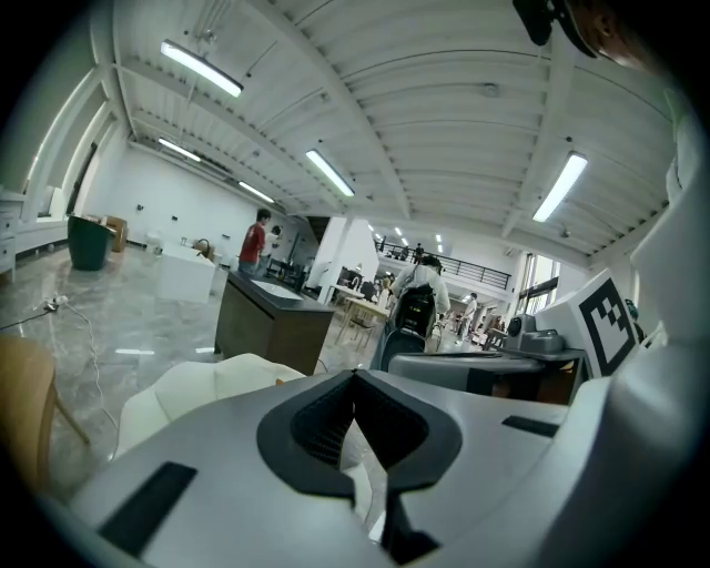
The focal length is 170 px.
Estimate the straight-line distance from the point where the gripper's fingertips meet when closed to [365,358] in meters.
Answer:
2.458

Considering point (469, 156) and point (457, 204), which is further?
point (457, 204)

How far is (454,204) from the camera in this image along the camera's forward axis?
2584 millimetres

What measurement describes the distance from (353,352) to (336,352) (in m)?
0.298

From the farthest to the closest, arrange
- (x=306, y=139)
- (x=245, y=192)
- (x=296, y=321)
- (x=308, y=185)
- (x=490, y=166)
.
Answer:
1. (x=245, y=192)
2. (x=308, y=185)
3. (x=306, y=139)
4. (x=490, y=166)
5. (x=296, y=321)

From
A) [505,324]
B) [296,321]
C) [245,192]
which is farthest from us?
[505,324]

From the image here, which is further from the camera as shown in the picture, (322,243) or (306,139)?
(322,243)

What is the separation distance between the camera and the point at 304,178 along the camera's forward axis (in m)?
3.172

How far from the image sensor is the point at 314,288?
4.810 metres

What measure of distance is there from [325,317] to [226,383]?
0.693m

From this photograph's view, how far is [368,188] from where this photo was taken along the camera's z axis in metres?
3.105

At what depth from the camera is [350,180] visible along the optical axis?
3.035 meters

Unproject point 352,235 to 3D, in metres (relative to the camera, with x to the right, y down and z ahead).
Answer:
(-0.020, -1.330, 4.347)

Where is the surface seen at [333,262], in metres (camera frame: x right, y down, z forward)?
(-0.488, -0.584, 4.134)

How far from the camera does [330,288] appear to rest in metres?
4.097

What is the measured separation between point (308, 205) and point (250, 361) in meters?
5.041

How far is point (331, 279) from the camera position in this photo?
13.567 feet

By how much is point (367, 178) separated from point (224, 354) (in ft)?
10.820

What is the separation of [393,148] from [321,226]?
3247mm

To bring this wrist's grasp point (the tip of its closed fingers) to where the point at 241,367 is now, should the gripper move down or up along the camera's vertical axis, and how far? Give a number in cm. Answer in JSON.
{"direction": "down", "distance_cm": 26.9}

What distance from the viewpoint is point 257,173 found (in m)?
3.648

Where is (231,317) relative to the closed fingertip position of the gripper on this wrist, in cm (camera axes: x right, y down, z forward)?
(-87.9, 17.7, 93.1)

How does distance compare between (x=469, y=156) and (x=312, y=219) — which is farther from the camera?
(x=312, y=219)

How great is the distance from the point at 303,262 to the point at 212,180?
357.4cm

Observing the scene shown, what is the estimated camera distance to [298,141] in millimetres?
2213

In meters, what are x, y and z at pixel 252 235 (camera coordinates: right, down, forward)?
(-1.567, -0.782, 2.338)

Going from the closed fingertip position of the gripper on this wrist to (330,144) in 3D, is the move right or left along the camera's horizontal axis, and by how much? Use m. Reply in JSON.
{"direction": "left", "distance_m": 0.365}
